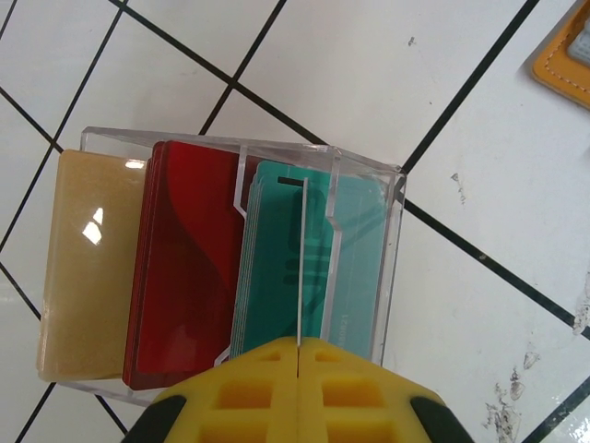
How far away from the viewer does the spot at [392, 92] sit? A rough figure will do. 16cm
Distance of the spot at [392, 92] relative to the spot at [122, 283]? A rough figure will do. 14cm
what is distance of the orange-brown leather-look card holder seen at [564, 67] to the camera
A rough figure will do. 13cm
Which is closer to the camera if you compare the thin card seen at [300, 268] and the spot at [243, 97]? the thin card seen at [300, 268]
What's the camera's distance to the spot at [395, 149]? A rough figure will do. 16cm
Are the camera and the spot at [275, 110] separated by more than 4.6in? yes
